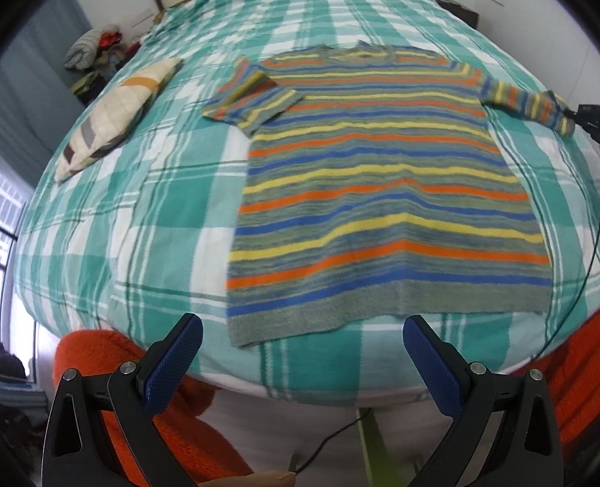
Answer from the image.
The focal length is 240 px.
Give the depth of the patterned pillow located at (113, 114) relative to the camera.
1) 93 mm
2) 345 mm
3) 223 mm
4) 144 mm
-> 2
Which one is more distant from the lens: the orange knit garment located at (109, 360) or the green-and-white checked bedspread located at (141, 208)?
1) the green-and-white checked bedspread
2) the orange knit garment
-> 1
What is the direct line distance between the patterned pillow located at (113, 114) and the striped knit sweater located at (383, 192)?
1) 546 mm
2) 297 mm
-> 1
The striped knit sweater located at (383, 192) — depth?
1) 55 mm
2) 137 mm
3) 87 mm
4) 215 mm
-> 4
